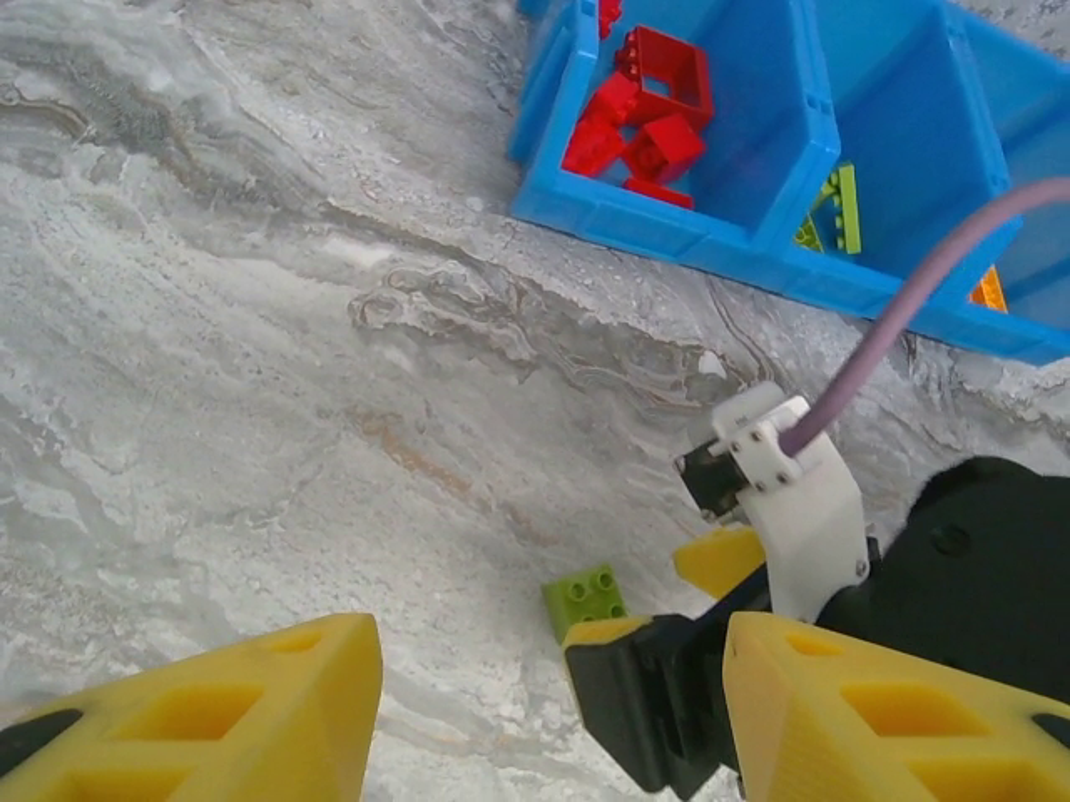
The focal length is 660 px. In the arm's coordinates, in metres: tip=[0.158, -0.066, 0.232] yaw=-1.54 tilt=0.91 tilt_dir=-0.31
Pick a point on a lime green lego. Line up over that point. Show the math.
Lime green lego: at (589, 593)
Going straight down, the gripper lands at: (352, 666)
Offset right in the picture ≈ 0.106 m
Offset up in the picture ≈ 0.033 m
Picture right, in the arm's axes = (cos(yaw), sin(yaw)) = (cos(-1.54), sin(-1.54)) = (0.031, -1.000)
Picture up, in the arm's axes = (-sin(yaw), cos(yaw)) = (1.000, 0.031)
Move = offset right · picture right + offset up · picture up = 0.106 · (0.031, -1.000) + 0.033 · (1.000, 0.031) = (0.036, -0.105) m
New position = tip + move = (0.158, -0.066) + (0.036, -0.105) = (0.194, -0.171) m
Distance to move = √(0.036² + (-0.105)²) = 0.111 m
Lined up before the move (within 0.02 m)? 0.111 ≥ 0.02, so no
